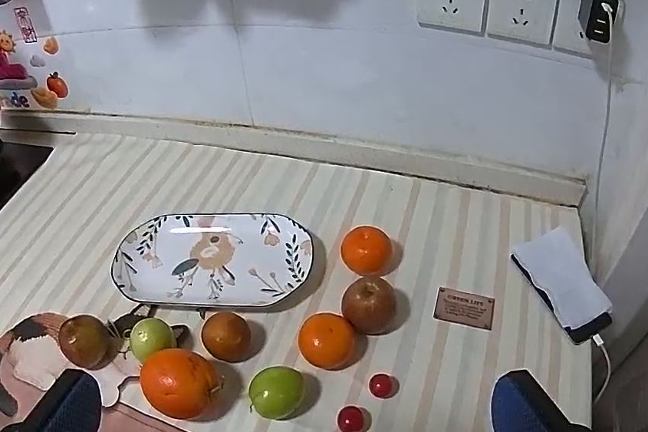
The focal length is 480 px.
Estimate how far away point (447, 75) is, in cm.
59.9
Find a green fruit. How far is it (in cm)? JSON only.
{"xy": [274, 394], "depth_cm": 45.5}
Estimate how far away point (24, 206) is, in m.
0.77
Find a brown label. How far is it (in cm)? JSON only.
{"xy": [458, 307], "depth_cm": 55.8}
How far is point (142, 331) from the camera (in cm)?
51.0
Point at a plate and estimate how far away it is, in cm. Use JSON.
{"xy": [181, 258], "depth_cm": 64.2}
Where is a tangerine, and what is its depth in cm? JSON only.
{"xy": [326, 338], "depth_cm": 49.7}
